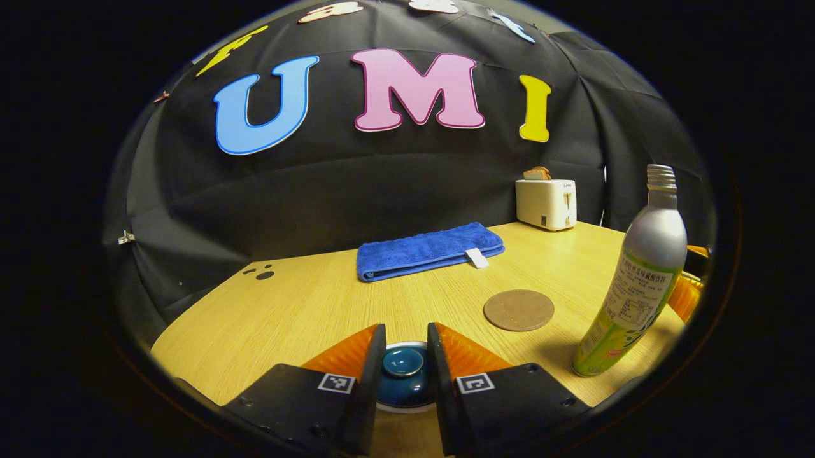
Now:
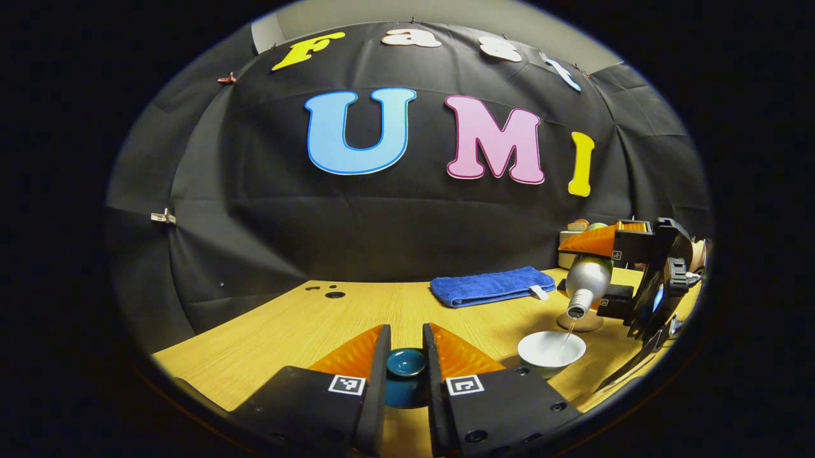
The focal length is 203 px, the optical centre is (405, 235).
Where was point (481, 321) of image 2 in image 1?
[393, 299]
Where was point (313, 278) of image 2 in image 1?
[254, 261]
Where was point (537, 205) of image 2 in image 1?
[479, 152]
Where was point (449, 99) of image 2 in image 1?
[357, 54]
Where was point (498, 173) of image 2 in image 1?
[420, 119]
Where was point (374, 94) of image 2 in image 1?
[275, 70]
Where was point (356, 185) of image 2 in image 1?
[264, 161]
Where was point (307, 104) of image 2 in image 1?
[215, 97]
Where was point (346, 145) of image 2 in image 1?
[249, 125]
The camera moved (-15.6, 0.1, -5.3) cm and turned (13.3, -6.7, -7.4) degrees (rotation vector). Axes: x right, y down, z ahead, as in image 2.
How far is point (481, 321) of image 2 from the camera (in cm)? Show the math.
Match in image 1: (393, 299)
Lens distortion: too large to triangulate
Depth by eye ≈ 33.8 cm
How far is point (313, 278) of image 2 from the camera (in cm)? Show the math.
Match in image 1: (254, 261)
Lens distortion: too large to triangulate
Depth by eye ≈ 62.4 cm
